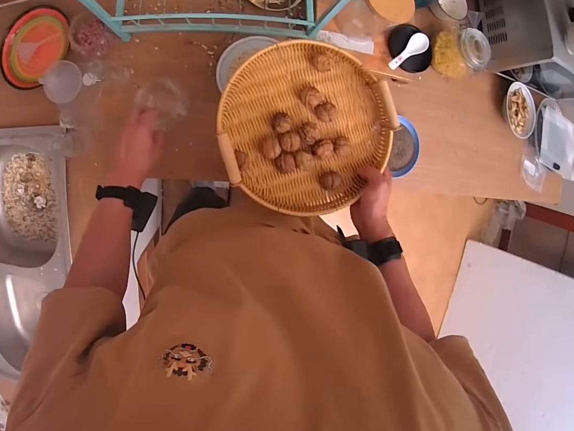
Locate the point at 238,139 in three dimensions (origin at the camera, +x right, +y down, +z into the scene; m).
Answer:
(-0.075, -0.120, 0.501)

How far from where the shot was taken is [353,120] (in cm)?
51.2

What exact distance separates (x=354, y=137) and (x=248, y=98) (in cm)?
18.3

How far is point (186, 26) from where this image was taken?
534 millimetres

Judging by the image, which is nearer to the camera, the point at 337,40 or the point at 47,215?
the point at 337,40

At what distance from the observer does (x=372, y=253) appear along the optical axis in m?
0.487

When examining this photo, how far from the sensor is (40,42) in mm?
504

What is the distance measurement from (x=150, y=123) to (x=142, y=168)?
8.5cm

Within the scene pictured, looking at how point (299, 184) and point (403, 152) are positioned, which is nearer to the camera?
point (299, 184)

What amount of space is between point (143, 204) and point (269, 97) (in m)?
0.272

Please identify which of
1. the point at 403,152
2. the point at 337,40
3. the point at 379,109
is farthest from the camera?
the point at 403,152

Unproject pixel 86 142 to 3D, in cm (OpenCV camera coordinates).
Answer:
(-43.4, -15.9, 60.2)

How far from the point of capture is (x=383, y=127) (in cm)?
52.0

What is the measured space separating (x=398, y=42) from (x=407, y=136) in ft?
0.719

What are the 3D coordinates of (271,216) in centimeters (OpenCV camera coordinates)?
(-2.5, 0.2, 54.0)

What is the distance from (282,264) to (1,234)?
2.875ft

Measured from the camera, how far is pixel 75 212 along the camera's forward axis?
0.621m

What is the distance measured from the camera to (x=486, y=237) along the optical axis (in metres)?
1.989

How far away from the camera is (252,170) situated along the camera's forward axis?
519 millimetres

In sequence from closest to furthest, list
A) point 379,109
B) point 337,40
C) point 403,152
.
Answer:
point 379,109 < point 337,40 < point 403,152

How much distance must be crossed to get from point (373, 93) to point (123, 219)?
44.8 cm

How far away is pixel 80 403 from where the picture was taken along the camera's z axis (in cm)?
16.6
